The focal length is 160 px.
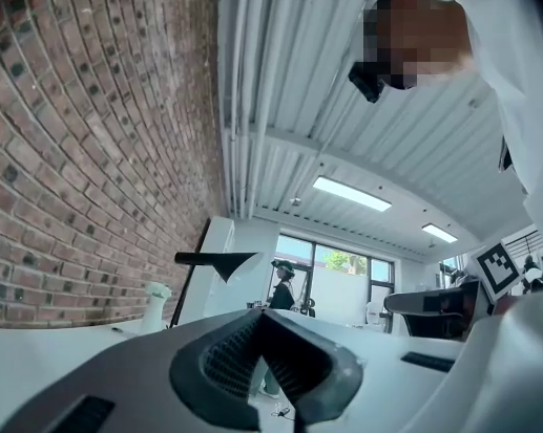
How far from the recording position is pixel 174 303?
1286 mm

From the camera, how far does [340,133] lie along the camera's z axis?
1.703 meters

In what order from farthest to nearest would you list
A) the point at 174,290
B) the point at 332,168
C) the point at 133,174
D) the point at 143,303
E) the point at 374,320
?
the point at 374,320 → the point at 332,168 → the point at 174,290 → the point at 143,303 → the point at 133,174

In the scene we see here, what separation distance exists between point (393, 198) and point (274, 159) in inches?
81.04

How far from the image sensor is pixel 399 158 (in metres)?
1.738

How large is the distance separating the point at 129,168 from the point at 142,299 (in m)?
0.818

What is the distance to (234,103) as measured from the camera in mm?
1206

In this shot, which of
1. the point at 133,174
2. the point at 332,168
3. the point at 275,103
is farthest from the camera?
the point at 332,168

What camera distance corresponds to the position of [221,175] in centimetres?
198.5

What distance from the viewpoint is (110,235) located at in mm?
495

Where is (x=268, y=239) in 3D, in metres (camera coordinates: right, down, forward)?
(-0.061, 0.466, 3.186)

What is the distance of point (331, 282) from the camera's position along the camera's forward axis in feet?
10.899

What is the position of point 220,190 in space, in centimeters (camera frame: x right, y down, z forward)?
(-69.9, -36.8, 210.5)

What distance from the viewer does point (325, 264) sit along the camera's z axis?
11.411 feet

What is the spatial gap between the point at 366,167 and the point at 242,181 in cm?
161.1

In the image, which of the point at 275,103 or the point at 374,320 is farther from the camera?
the point at 374,320

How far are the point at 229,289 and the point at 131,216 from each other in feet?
7.696

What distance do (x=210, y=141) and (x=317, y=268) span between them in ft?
10.532

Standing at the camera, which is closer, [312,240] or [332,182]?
[332,182]

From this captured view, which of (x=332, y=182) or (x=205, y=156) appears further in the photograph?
(x=332, y=182)

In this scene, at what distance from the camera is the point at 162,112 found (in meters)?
0.634

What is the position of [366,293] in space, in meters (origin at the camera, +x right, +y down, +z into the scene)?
(2.350, 1.824, 3.356)

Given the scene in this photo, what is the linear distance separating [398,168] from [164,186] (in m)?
2.627
